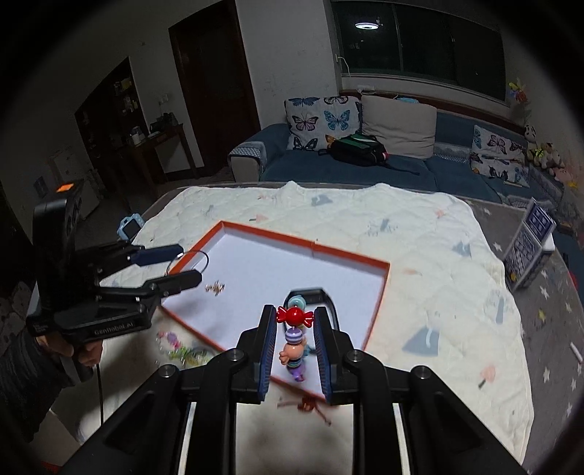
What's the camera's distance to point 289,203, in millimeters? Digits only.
462
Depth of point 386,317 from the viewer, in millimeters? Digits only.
252
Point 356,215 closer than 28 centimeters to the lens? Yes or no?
No.
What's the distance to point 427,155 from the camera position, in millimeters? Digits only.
1399
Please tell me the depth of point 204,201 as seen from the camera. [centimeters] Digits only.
54.4
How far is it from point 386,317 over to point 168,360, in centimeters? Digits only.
28.9
